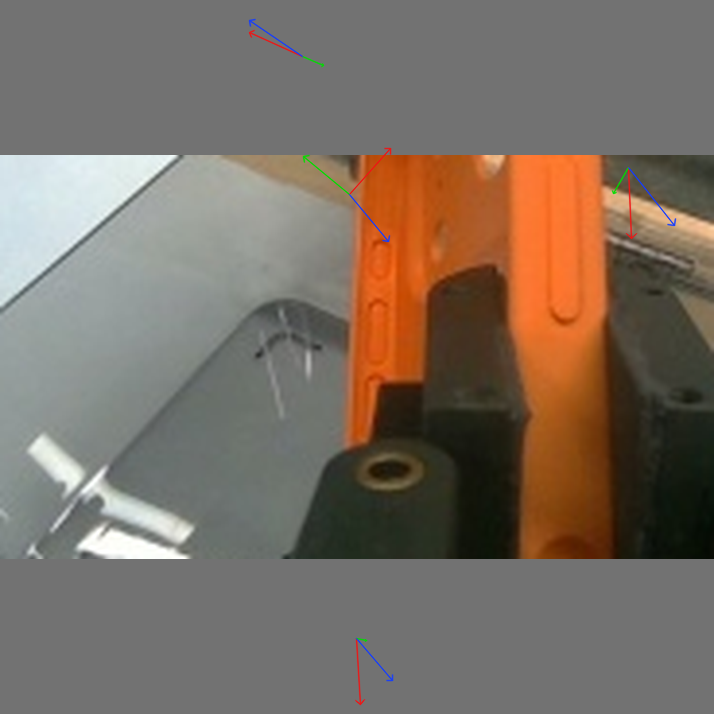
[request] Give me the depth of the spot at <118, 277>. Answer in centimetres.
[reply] 30.9 centimeters
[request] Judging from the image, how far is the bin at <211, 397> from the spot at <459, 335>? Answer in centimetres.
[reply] 28.7 centimeters
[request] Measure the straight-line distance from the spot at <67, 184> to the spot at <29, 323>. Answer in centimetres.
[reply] 20.6 centimeters
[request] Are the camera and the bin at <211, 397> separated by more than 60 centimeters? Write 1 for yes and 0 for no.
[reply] 0
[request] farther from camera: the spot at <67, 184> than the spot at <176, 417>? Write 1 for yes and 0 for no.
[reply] 1
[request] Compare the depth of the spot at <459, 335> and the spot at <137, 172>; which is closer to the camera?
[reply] the spot at <459, 335>
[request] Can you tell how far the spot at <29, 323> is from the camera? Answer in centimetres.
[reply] 28.1 centimeters
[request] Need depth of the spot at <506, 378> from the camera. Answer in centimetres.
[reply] 7.9 centimeters
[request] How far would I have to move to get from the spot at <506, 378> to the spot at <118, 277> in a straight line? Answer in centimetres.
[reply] 25.1 centimeters
